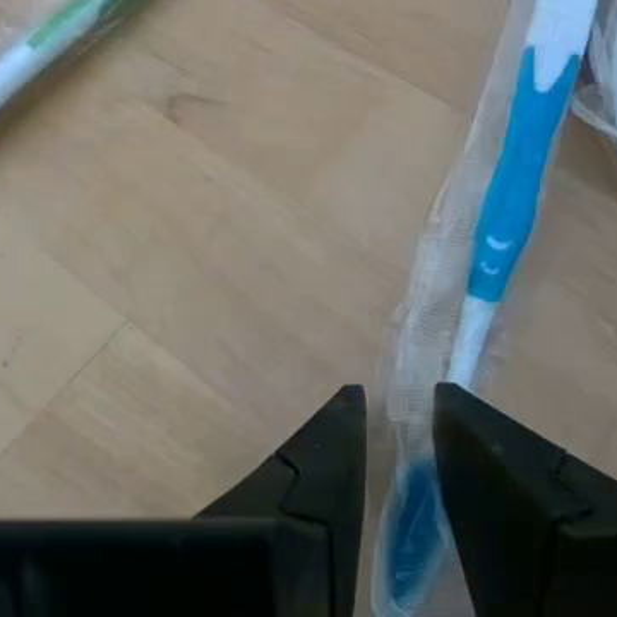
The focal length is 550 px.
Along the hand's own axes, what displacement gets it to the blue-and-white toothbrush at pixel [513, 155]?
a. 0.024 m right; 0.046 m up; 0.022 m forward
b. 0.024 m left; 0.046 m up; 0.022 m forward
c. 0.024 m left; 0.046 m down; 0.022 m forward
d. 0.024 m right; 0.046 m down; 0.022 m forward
a
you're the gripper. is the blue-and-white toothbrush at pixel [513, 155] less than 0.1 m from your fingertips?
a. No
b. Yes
b
